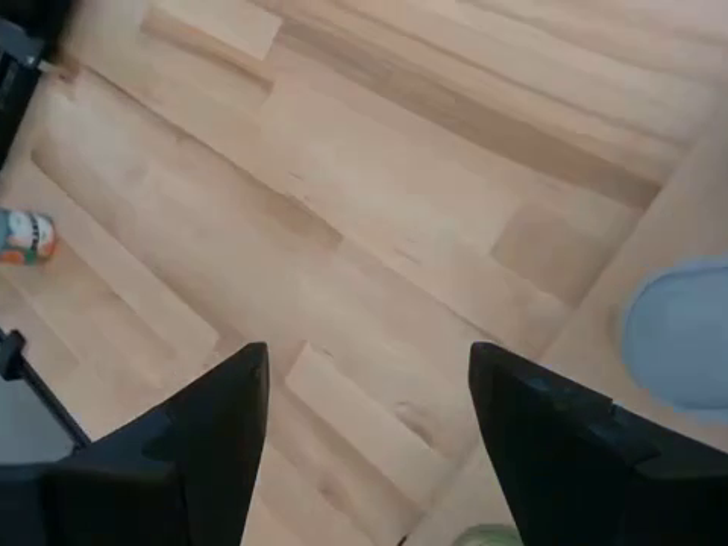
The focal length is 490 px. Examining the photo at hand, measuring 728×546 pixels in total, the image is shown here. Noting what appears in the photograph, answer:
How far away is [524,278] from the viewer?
1.149 ft

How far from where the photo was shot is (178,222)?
0.48 meters

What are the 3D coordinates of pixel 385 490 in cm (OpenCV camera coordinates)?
(1.6, 16.7, 37.6)

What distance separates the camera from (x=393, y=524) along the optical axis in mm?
372

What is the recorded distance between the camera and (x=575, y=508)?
0.07 m

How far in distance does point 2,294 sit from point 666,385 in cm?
69.4

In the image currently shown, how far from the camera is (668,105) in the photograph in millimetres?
328

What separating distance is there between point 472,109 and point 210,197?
25.0cm

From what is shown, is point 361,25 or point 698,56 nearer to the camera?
point 698,56

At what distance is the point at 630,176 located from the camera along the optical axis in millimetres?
331

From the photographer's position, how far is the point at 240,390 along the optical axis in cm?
7.8

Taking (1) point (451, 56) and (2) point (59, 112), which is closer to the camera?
(1) point (451, 56)

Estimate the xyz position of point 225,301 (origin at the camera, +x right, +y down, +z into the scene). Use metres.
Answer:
(-0.129, 0.026, 0.446)

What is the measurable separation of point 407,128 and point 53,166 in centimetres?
44.1

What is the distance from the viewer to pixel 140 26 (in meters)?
0.52

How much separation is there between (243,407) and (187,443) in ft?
0.06

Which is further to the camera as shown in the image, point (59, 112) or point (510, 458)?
point (59, 112)

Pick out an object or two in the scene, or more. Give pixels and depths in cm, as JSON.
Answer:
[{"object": "blue-grey-topped can", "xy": [14, 237], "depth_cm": 51.1}]
